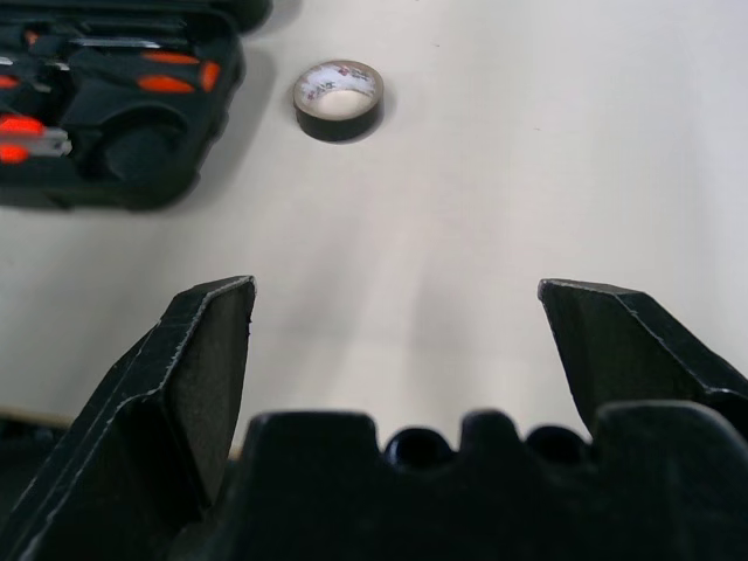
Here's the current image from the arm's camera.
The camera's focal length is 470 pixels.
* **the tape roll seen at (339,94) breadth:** 4.7 centimetres
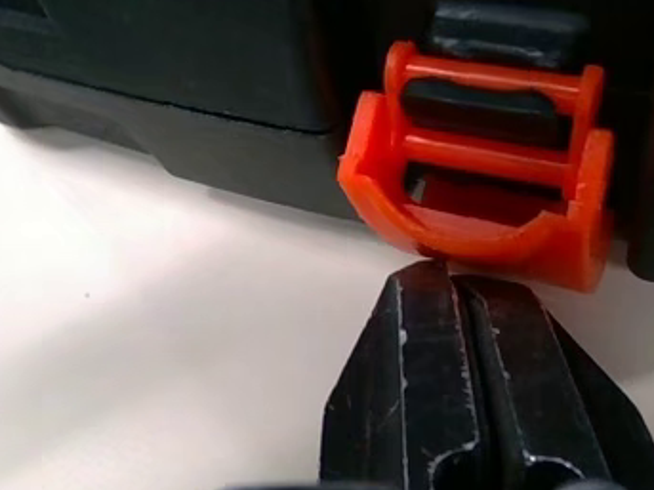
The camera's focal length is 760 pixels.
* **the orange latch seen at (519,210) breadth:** 2.7 centimetres
